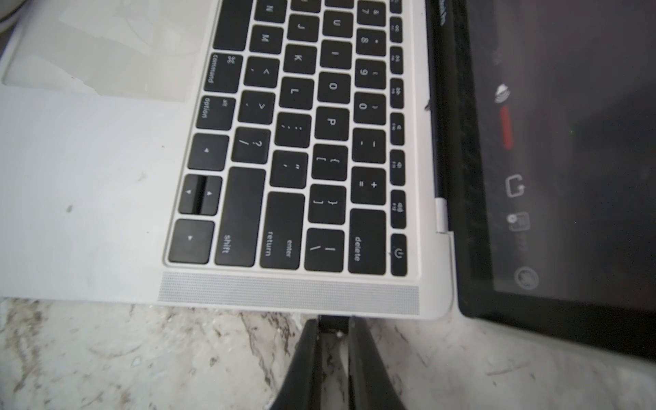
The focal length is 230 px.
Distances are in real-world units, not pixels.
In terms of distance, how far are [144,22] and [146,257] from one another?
4.45 inches

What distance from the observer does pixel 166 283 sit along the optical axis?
9.5 centimetres

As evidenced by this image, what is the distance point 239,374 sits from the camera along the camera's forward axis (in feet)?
0.30

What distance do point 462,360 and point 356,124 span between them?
10.7cm

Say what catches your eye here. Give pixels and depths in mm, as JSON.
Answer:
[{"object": "small black wireless mouse receiver", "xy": [332, 322], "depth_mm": 93}]

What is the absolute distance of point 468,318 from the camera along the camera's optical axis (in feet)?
0.33

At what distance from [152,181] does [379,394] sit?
0.12 m

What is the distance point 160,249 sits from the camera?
9.7cm

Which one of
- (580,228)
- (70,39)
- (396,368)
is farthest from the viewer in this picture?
(70,39)

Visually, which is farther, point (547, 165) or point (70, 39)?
point (70, 39)

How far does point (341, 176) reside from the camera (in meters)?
0.11

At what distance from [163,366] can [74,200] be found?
0.251 ft

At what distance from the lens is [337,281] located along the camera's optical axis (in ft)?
0.32

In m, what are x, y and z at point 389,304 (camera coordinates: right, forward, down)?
(0.025, 0.096, 0.039)

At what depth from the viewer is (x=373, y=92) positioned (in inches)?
4.60

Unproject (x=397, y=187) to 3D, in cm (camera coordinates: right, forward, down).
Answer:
(3.2, 10.8, -0.7)

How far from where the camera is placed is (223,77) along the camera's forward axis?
114 mm

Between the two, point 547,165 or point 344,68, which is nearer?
point 547,165
